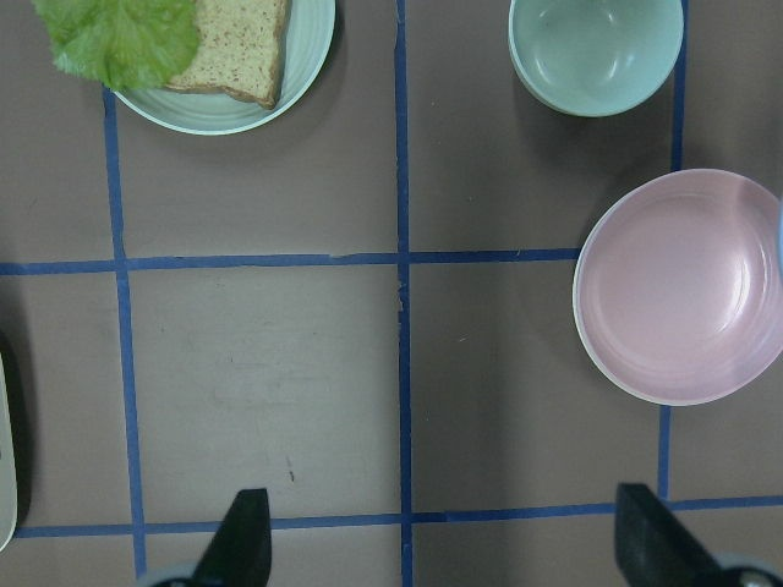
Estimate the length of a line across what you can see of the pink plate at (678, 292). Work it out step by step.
True span ~ 19.9 cm
Edges: (672, 174), (682, 403)
Span in the image = sqrt((682 - 672)**2 + (403 - 174)**2) = 229 px
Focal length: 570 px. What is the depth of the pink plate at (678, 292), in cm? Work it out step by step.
Distance = focal length * true span / span in the image = 570 * 19.9 / 229 = 49.5 cm
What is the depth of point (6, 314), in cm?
48.5
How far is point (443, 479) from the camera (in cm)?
52.1
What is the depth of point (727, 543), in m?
0.543
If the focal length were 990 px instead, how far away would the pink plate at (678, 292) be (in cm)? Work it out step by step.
Distance = focal length * true span / span in the image = 990 * 19.9 / 229 = 86.0 cm
